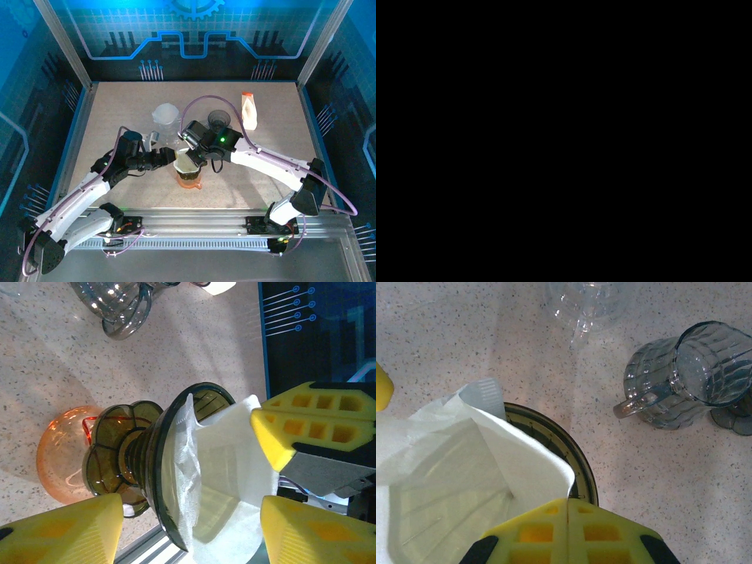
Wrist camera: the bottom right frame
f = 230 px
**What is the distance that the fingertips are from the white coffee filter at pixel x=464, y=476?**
0.069 m.

